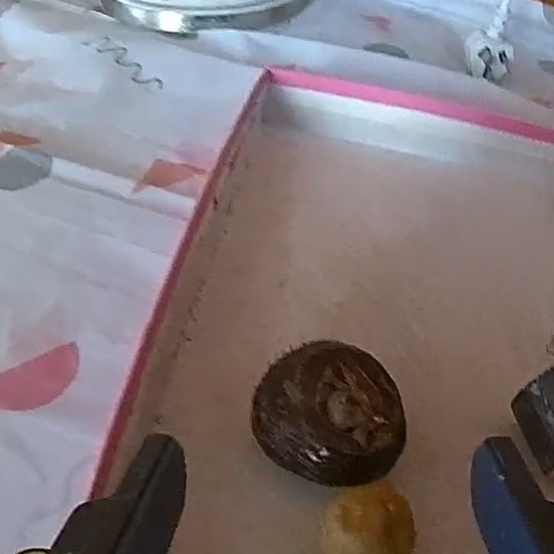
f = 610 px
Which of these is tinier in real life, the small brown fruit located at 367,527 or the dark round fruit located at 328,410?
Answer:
small brown fruit
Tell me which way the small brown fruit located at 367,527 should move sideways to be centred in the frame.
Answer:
left
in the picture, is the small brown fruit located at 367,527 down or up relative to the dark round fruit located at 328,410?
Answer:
down
